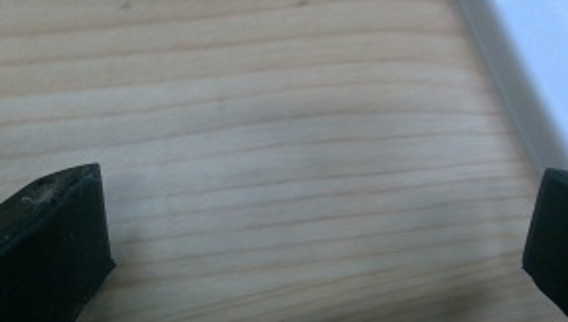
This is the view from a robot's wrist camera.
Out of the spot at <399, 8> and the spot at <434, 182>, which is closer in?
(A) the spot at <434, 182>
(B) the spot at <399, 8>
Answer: (A)
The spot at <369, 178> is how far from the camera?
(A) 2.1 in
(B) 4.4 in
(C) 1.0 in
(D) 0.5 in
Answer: (B)
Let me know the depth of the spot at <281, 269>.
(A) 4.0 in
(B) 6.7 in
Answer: (A)
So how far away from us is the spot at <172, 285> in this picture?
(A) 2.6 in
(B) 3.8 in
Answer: (B)
